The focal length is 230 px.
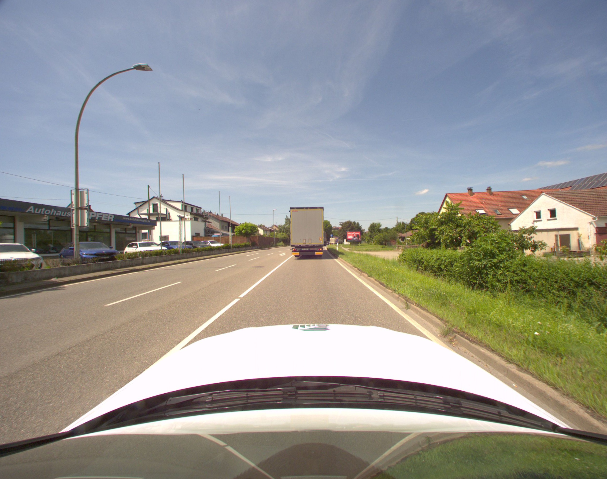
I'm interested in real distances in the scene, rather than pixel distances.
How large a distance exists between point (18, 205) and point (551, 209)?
46.3m

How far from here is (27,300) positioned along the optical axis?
20.1 feet

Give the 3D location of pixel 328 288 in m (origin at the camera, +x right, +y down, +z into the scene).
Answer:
(0.63, 1.51, 6.92)

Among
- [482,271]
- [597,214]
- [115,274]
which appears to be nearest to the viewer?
[482,271]

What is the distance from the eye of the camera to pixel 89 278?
9.24 metres

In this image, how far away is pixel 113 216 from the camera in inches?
903

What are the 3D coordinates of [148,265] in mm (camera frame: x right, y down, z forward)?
(-9443, 1624, 13496)

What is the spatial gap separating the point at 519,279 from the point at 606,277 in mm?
1815

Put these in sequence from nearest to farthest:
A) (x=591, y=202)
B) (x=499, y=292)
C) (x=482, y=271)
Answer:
(x=499, y=292), (x=482, y=271), (x=591, y=202)

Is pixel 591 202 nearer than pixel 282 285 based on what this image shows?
No

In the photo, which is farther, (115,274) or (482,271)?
(115,274)

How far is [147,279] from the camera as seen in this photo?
30.3 ft

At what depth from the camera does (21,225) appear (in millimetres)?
17476

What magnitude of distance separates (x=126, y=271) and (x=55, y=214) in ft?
43.0

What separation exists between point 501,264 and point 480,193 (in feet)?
130

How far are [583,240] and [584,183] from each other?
22.5 meters

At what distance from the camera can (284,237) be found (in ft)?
193

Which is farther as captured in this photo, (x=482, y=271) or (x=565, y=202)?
(x=565, y=202)

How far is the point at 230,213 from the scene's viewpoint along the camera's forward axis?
29826 mm

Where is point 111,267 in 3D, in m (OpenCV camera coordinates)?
(-10.23, 1.52, 11.86)

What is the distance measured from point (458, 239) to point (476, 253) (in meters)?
5.90

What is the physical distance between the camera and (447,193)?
3846 cm

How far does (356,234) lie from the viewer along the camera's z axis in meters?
60.4
